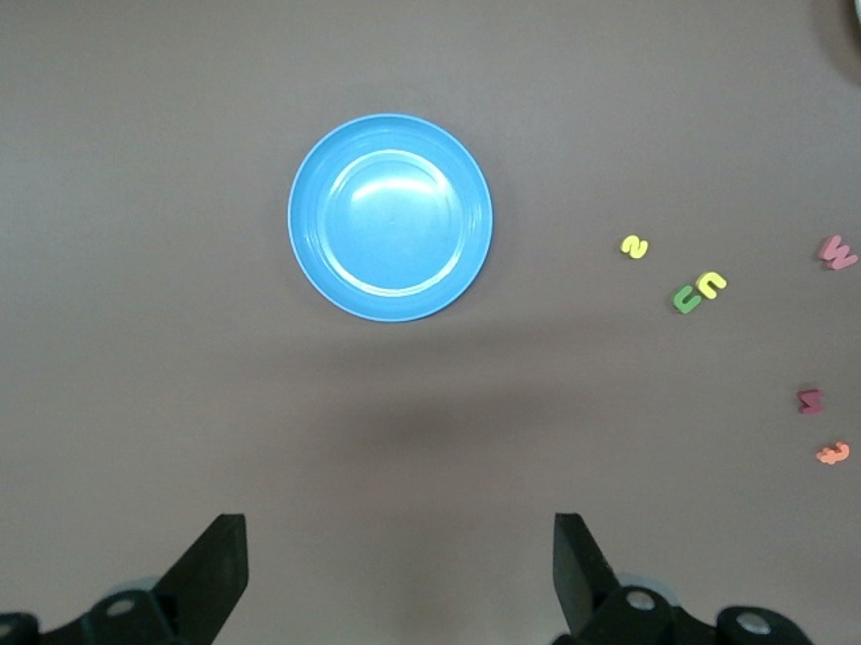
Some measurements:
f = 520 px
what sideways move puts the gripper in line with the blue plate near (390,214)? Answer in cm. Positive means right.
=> -3.4
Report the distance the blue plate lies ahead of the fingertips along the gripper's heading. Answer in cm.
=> 37.0
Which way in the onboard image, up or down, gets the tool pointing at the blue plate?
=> up
